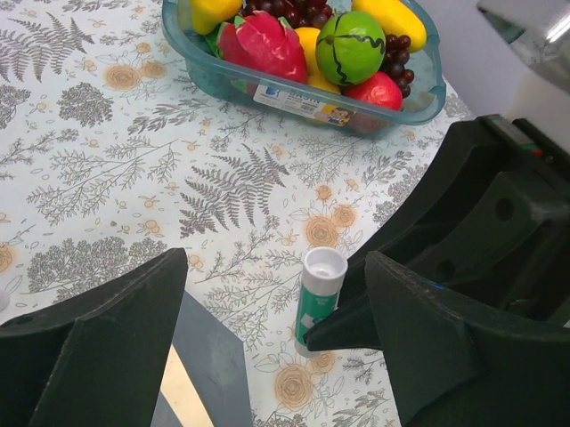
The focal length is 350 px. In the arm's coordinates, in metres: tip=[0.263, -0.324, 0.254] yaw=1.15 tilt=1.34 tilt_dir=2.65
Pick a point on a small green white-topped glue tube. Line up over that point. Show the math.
Small green white-topped glue tube: at (325, 266)
Going straight down, the gripper lands at: (210, 328)
Gap right in the image ≈ 0.025 m
Gap up in the image ≈ 0.000 m
Image right, in the arm's axes = (cos(yaw), sin(yaw)) = (cos(1.15), sin(1.15)) = (0.408, 0.913)
Image up, in the arm's axes = (-sin(yaw), cos(yaw)) = (-0.913, 0.408)
Move = gap right × image right + gap up × image up = 0.025 × (0.408, 0.913) + 0.000 × (-0.913, 0.408) = (0.010, 0.023) m
Goal = tip + move = (0.263, -0.324) + (0.010, 0.023) = (0.273, -0.301) m
Length of the move = √(0.010² + 0.023²) = 0.025 m
Lined up already (within 0.02 m)? 0.025 ≥ 0.02, so no
